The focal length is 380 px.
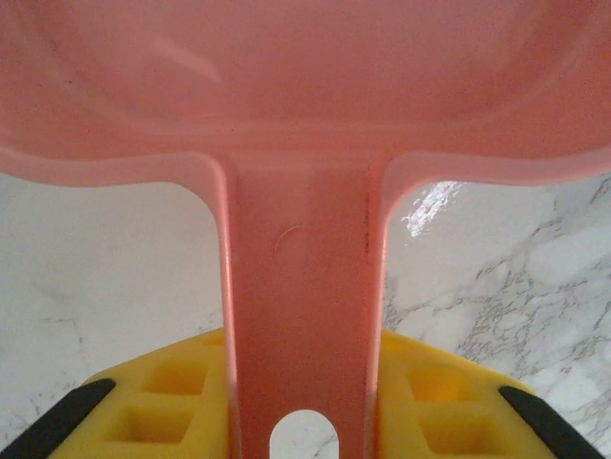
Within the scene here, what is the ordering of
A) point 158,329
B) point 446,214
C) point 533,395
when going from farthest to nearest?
point 158,329 > point 446,214 > point 533,395

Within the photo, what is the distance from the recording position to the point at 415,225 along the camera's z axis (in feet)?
0.378

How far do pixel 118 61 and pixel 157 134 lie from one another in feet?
0.063

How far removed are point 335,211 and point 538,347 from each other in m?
0.128

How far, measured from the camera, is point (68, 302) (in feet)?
0.430

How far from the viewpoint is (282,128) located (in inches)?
3.65

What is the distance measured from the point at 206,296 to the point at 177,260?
0.056 ft

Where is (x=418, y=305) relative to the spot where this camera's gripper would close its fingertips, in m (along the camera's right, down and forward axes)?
(0.039, -0.002, 0.036)

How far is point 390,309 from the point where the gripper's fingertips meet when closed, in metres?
0.048

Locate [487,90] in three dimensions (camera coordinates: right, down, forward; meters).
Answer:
(0.044, -0.033, 0.089)

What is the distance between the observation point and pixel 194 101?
0.307 feet

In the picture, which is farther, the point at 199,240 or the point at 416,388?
the point at 199,240

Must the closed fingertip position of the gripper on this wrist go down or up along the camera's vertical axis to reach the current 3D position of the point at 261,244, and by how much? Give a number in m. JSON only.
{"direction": "up", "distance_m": 0.027}

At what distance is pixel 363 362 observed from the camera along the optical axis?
0.066 m

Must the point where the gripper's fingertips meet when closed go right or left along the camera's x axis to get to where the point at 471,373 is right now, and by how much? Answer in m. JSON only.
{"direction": "right", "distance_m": 0.030}

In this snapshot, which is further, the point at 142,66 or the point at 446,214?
the point at 446,214

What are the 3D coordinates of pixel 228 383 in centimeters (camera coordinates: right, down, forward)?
(-1.3, 2.7, 6.4)

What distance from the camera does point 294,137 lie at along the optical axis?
90mm

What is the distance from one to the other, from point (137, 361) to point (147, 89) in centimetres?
6.4

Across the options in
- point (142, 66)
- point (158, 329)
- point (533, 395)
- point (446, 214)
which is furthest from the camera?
point (158, 329)

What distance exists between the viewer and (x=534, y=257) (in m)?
0.121

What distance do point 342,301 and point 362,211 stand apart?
0.016m

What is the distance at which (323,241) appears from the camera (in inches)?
2.37

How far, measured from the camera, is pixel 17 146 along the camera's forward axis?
0.060 m

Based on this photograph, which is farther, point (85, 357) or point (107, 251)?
point (85, 357)

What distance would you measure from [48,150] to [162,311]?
8.2 cm

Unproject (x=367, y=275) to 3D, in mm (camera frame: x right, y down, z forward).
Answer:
(10, 8, 61)
